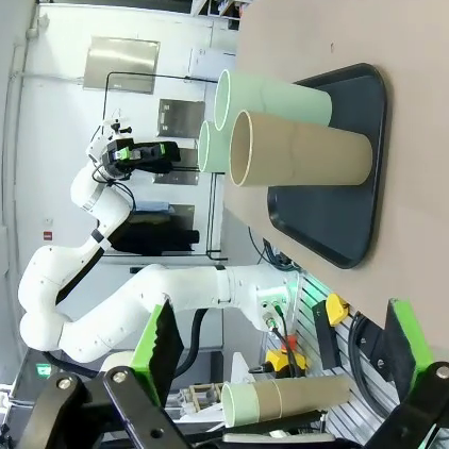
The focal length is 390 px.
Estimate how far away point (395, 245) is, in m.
0.412
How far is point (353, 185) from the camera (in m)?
0.489
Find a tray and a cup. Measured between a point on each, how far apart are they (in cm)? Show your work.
Tray: pixel (329, 219), depth ≈ 55.0 cm
Cup: pixel (277, 151), depth ≈ 39.7 cm
Gap across the image ≈ 10.8 cm
Depth gap = 55.0 − 39.7 = 15.3 cm
Total distance = √(gap across the image² + depth gap²) = √(10.8² + 15.3²) = 18.7 cm
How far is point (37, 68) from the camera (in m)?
3.548
